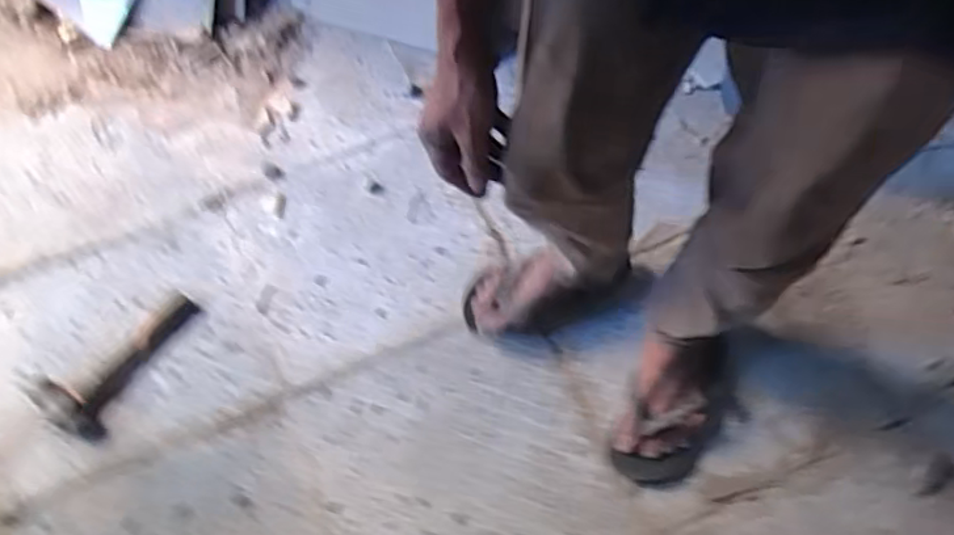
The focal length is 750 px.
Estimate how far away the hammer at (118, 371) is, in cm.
114.3
